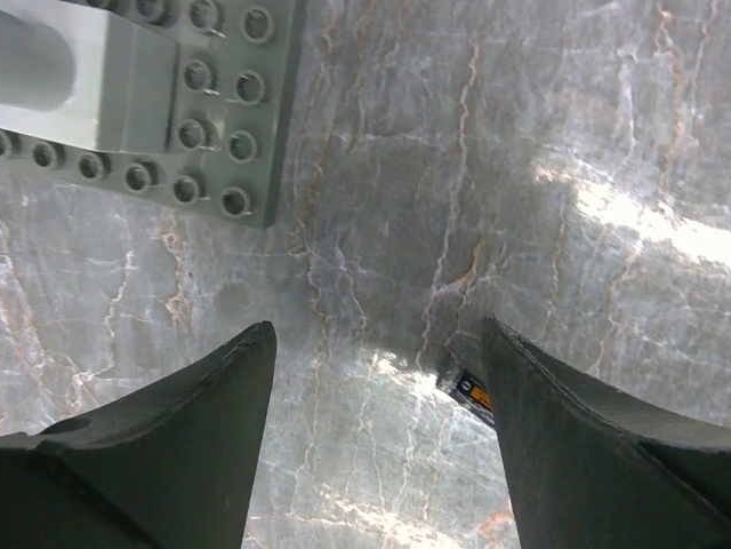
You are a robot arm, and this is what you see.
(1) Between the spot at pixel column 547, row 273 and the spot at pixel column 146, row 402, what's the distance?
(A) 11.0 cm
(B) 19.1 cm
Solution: A
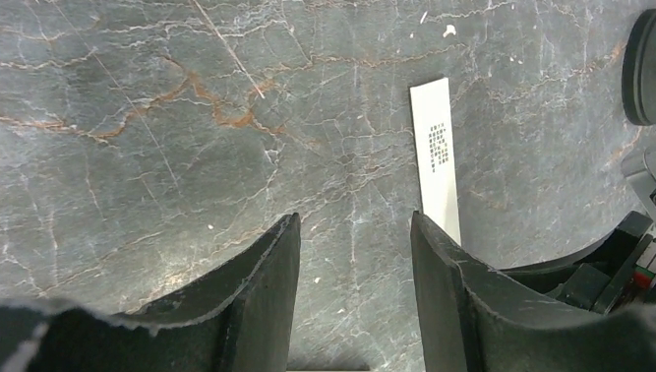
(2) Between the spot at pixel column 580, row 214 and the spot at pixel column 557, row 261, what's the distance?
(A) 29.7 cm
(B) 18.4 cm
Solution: B
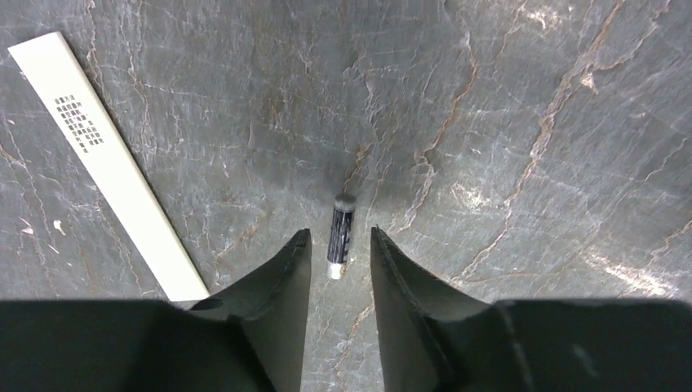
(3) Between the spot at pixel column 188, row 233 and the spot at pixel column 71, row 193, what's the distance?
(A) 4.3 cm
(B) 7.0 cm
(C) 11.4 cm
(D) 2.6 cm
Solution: B
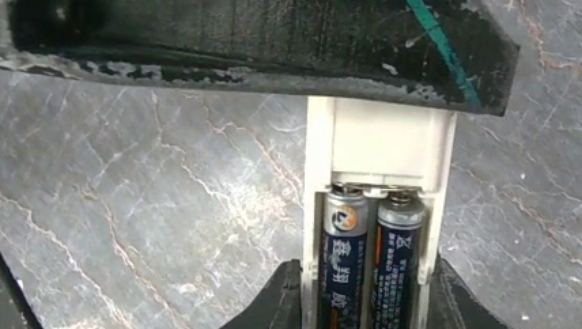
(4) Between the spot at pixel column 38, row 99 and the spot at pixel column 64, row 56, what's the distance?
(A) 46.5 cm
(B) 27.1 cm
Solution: B
